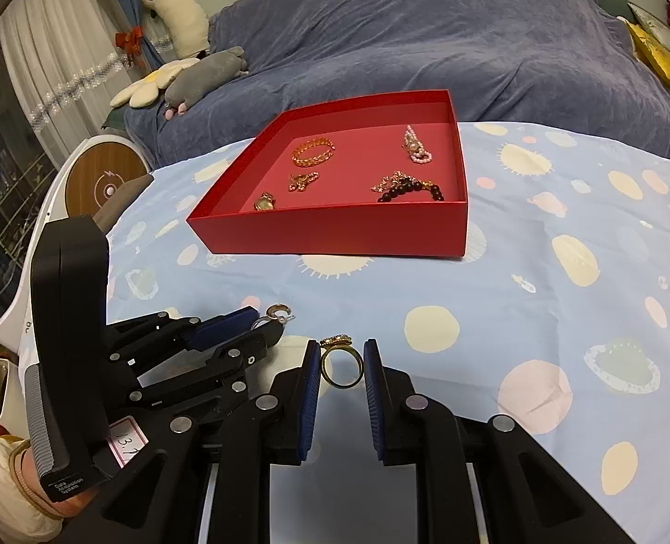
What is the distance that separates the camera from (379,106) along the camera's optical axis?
0.331 metres

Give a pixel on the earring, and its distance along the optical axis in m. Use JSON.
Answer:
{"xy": [276, 312], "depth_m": 0.209}

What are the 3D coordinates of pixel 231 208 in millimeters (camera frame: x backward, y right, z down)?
(-299, -116, -71)

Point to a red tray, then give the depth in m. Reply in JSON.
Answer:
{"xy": [331, 236], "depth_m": 0.210}

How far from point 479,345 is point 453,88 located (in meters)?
0.734

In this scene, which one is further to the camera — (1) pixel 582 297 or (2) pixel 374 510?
(1) pixel 582 297

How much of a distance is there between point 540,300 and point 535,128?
28.6cm

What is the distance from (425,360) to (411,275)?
65 millimetres

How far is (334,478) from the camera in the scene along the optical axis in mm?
126

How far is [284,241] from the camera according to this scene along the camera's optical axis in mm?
229

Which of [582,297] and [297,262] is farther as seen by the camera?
[297,262]

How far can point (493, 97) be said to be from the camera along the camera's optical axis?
1.875 feet

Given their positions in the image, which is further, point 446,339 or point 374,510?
point 446,339

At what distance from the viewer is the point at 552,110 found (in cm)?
51.3

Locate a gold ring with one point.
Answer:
(339, 366)

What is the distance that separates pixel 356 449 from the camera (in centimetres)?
13.5

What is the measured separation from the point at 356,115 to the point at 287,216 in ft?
0.775

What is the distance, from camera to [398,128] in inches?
13.37

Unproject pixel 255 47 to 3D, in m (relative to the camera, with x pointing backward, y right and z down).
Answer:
(-1.082, -0.409, -1.141)

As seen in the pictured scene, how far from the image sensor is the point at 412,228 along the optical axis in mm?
181
